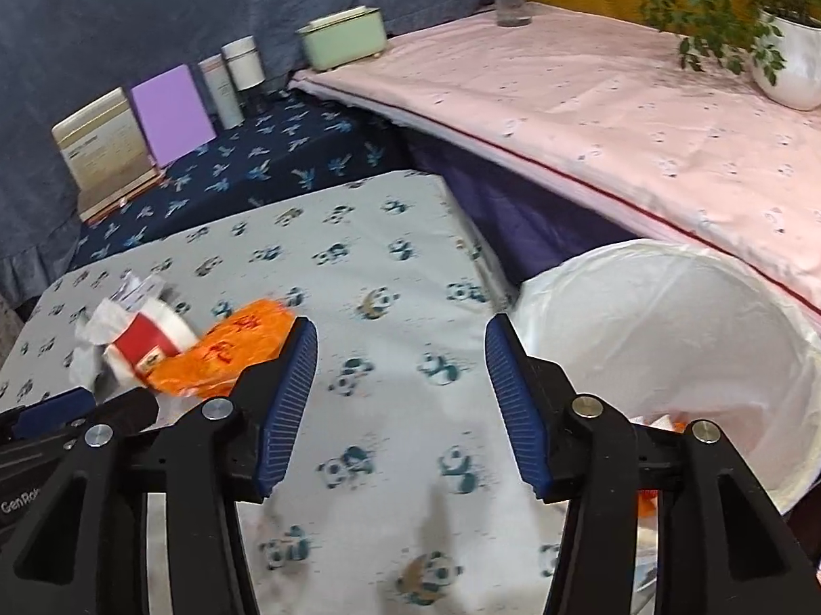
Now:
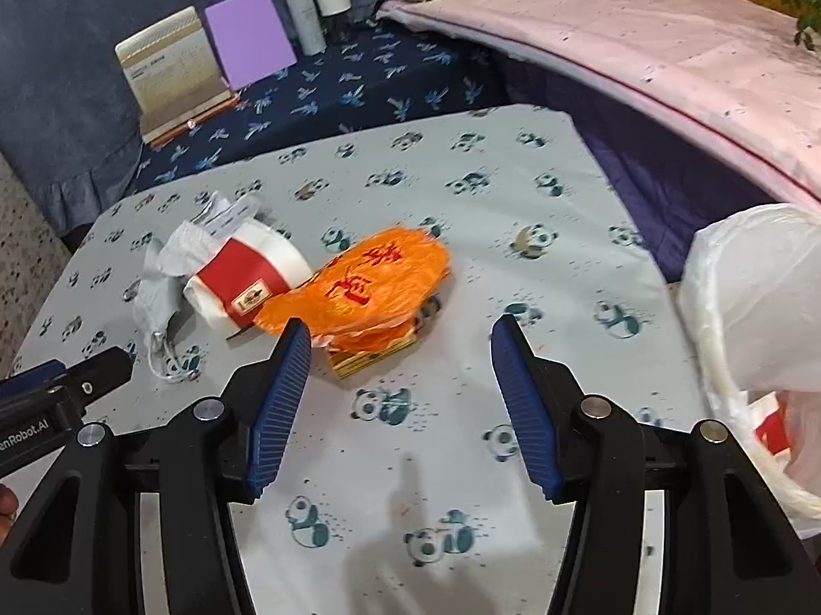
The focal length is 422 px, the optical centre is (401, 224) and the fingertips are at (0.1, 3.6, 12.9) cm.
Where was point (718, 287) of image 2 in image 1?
[544, 332]
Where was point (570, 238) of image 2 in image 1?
[410, 298]
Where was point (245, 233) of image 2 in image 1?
[148, 308]
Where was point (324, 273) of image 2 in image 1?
[204, 339]
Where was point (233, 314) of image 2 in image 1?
[138, 374]
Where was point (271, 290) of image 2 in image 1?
[165, 354]
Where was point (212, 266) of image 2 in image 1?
[124, 336]
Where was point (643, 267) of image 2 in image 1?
[473, 319]
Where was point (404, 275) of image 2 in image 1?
[257, 339]
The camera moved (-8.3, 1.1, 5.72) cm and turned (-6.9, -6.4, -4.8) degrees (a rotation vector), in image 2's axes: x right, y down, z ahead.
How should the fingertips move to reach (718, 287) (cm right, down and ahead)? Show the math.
In image 1: (544, 332)
Lens distortion: too large to triangulate
Depth ≈ 21.2 cm
Right of the camera ≈ 20.4 cm
Down from the camera ≈ 4.0 cm
Offset = (right, down, depth) - fingertips = (20.4, 4.0, 21.2) - (0.1, 3.6, 12.9) = (20.3, 0.4, 8.3) cm
Would closing now pinch that exact spot? no
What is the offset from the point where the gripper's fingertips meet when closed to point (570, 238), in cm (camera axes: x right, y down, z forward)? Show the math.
In image 1: (410, 298)
Lens distortion: too large to triangulate
Depth ≈ 29.5 cm
Right of the camera ≈ 12.5 cm
Down from the camera ≈ 1.0 cm
Offset = (right, down, depth) - fingertips = (12.5, 1.0, 29.5) - (0.1, 3.6, 12.9) = (12.4, -2.6, 16.6) cm
Would closing now pinch that exact spot? no
